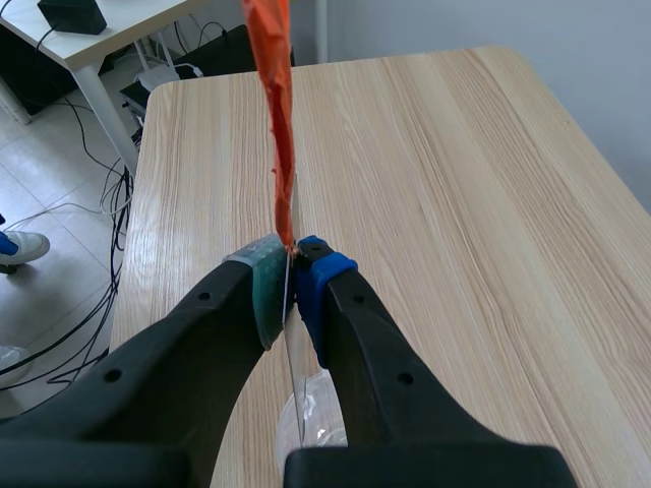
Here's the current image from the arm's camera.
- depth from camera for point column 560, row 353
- Approx. 37.2 cm.
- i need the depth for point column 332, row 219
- Approx. 46.9 cm.
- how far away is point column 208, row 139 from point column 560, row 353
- Approx. 49.6 cm.
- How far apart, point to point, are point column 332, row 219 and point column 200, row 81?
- Approx. 35.3 cm.
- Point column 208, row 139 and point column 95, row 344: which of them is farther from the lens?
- Point column 95, row 344.
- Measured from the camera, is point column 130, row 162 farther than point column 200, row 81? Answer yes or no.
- Yes.
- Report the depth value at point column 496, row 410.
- Approx. 34.4 cm.
